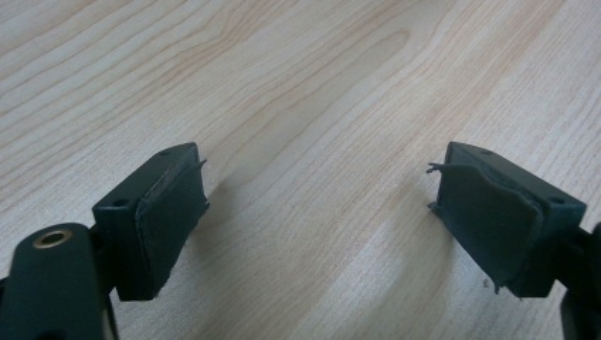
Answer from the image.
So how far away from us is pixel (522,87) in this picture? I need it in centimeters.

12.9 cm

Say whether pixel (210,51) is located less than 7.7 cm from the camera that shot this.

no

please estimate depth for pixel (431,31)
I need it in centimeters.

14.1 cm

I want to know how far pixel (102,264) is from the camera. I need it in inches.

2.4 in

